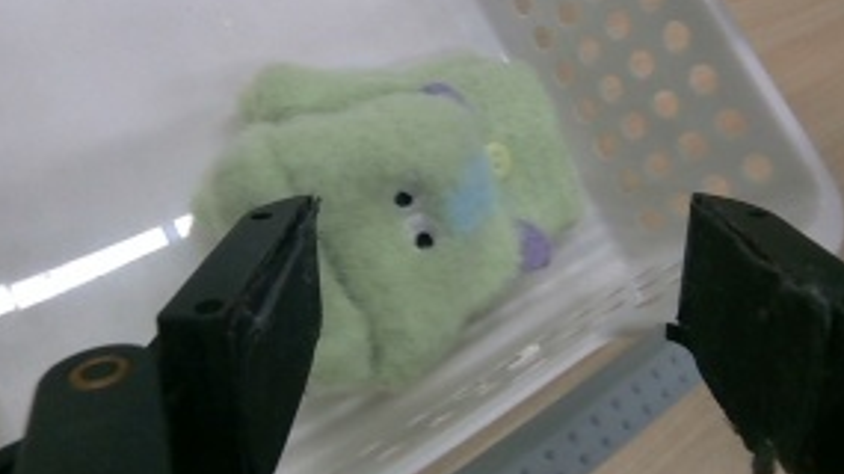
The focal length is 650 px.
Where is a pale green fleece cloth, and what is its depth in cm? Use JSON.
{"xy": [424, 152], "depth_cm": 15.2}
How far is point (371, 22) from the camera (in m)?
0.230
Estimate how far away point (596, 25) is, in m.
0.213
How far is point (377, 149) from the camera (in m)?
0.146
